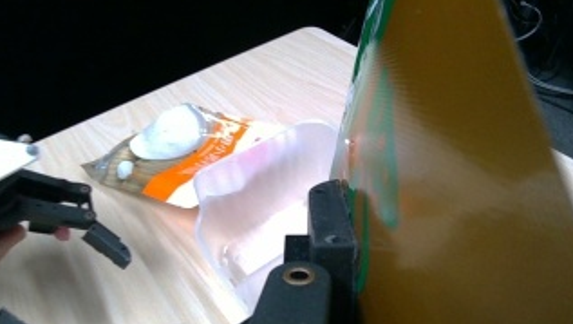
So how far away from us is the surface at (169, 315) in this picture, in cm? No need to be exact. Depth: 33 cm.
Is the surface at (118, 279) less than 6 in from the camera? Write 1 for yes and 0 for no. 0
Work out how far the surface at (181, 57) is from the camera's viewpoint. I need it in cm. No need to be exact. Somewhere near 90 cm.
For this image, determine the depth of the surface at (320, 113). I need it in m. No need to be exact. Around 0.50 m.
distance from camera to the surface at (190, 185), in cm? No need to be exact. Depth: 38 cm.
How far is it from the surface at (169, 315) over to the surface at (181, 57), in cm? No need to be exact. That's roughly 69 cm.
